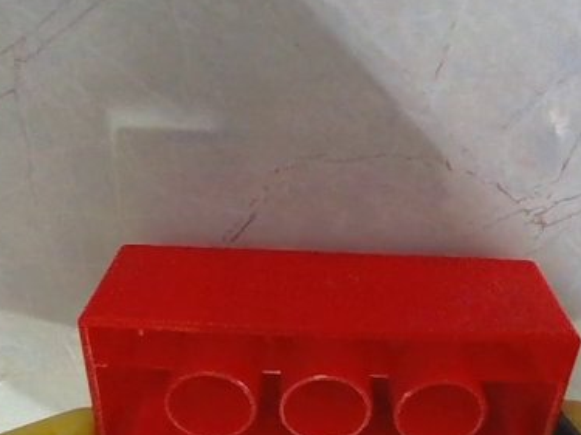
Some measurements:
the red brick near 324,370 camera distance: 76 mm.
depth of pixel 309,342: 79 mm.
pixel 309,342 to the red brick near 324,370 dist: 5 mm.
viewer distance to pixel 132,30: 84 mm.
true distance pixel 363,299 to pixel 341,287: 4 mm.
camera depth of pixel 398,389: 79 mm.
